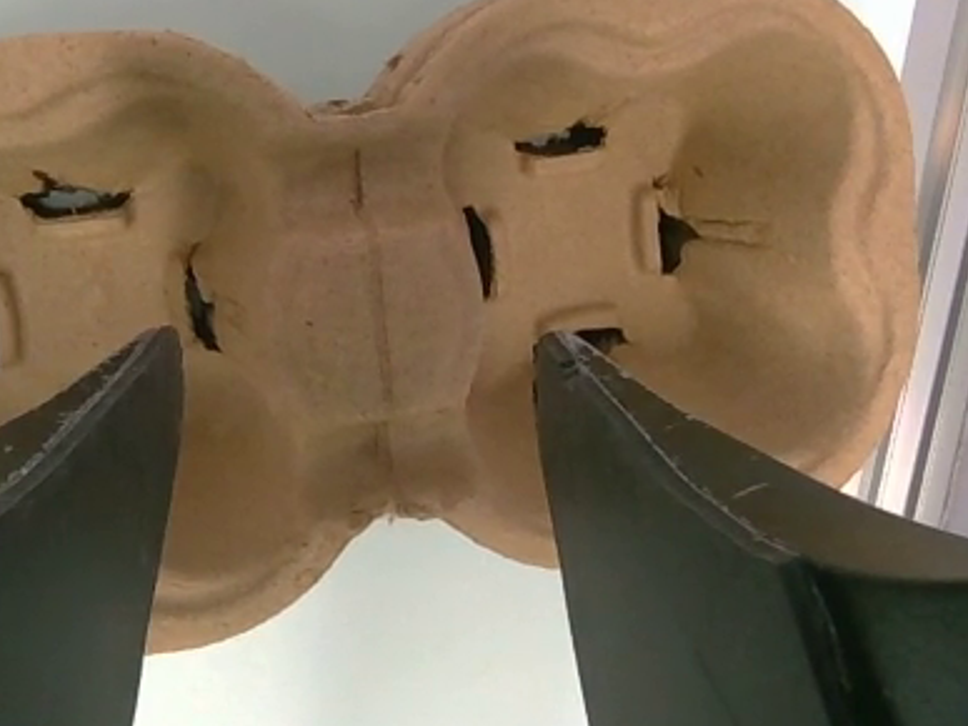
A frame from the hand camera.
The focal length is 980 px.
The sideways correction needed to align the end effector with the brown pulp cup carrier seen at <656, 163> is 6.5 centimetres to the right.
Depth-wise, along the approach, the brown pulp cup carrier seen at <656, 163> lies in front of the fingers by 6.5 centimetres.
